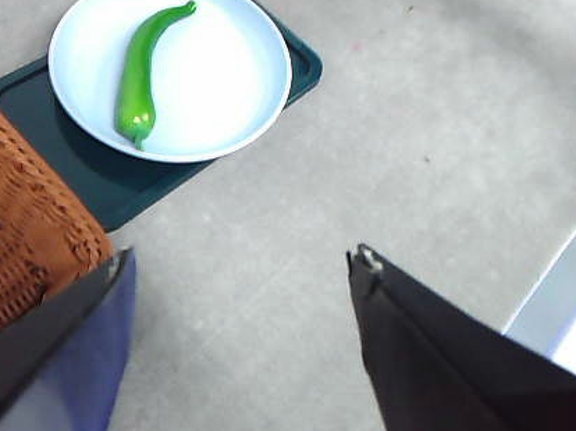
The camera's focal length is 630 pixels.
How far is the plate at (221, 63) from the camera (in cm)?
53.3
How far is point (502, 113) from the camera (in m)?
0.59
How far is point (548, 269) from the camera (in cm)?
50.7
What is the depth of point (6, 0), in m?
0.57
